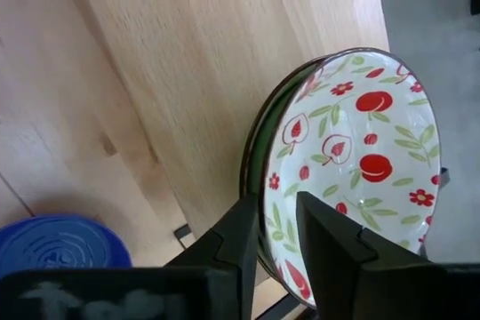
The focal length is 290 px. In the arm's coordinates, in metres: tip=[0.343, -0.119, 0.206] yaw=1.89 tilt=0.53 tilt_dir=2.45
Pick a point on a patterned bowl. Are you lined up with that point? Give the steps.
Patterned bowl: at (355, 169)
Going straight down, the gripper lands at: (215, 179)
Error right in the image ~ 0.075 m
Error up in the image ~ 0.007 m
Image right, in the arm's axes = (cos(yaw), sin(yaw)) = (cos(1.89), sin(1.89)) = (-0.314, 0.949)
Image up, in the arm's axes = (-sin(yaw), cos(yaw)) = (-0.949, -0.314)
Move = error right * image right + error up * image up = 0.075 * (-0.314, 0.949) + 0.007 * (-0.949, -0.314) = (-0.030, 0.069) m
Target = tip + move = (0.343, -0.119) + (-0.030, 0.069) = (0.313, -0.050) m
Distance to move = sqrt((-0.030)**2 + 0.069**2) = 0.075 m
Lined up (within 0.02 m)? 0.075 >= 0.02, so no
